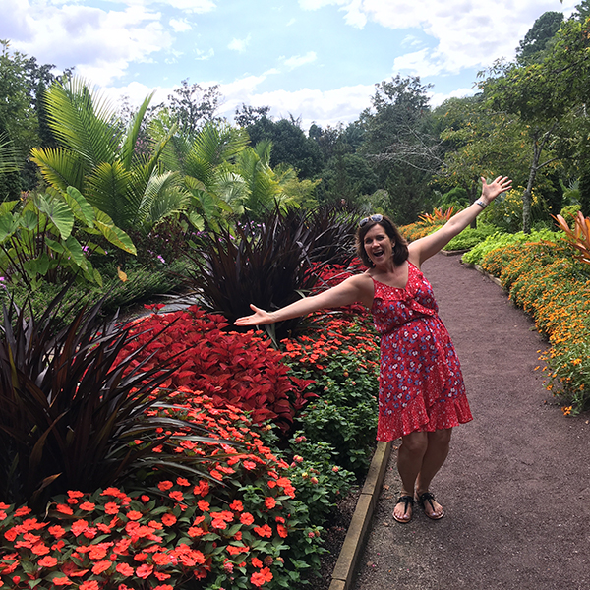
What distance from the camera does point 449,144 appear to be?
2938 centimetres

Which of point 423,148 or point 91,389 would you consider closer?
point 91,389

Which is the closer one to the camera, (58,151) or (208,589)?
(208,589)

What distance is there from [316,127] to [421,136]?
4133 cm

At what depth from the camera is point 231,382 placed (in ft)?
10.4

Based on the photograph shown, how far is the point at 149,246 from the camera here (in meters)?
9.54

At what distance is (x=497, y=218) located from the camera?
1543 cm

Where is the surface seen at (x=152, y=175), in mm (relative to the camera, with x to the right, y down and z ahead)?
(-2667, -2243, 9375)

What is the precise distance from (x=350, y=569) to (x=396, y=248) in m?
1.69

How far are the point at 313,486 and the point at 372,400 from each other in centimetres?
126

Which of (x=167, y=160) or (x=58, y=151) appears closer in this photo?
(x=58, y=151)

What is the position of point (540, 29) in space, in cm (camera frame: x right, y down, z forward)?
(2542, -2756, 5175)

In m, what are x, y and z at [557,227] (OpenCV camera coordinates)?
(6.60, -1.70, 12.57)

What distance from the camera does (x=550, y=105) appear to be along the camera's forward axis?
350 inches

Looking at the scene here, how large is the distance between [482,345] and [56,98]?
26.0 feet

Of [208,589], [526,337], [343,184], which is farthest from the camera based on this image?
[343,184]

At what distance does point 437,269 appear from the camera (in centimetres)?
1234

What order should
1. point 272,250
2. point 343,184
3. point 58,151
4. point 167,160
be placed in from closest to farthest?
point 272,250 → point 58,151 → point 167,160 → point 343,184

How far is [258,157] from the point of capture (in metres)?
14.9

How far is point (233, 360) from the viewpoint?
3.33 metres

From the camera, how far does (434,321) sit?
2.79m

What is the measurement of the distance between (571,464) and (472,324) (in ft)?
12.7

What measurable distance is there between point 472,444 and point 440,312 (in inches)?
170
